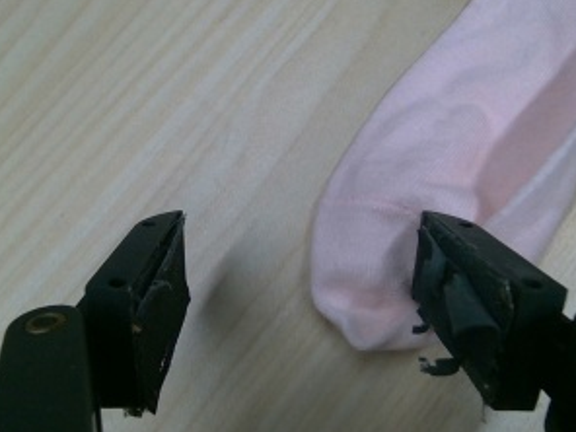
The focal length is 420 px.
<question>Judging from the image, how far is the spot at (x=39, y=123) from the spot at (x=557, y=339)?
(A) 61.0 centimeters
(B) 15.4 centimeters
(C) 7.7 centimeters
(D) 30.7 centimeters</question>
<answer>B</answer>
<question>What's the range from the camera to the spot at (x=514, y=419)?
(A) 17.0 centimeters
(B) 10.3 centimeters</question>
<answer>B</answer>
<question>Which is further into the scene, the spot at (x=141, y=281) or the spot at (x=154, y=209)?
(A) the spot at (x=141, y=281)
(B) the spot at (x=154, y=209)</question>
<answer>B</answer>
<question>From the camera's point of view, is the spot at (x=382, y=275) or the spot at (x=557, y=339) farther away?
(A) the spot at (x=557, y=339)
(B) the spot at (x=382, y=275)</question>
<answer>B</answer>
<question>What depth would a depth sensor at the camera report for the spot at (x=176, y=108)?
(A) 20.3 centimeters
(B) 13.6 centimeters</question>
<answer>B</answer>
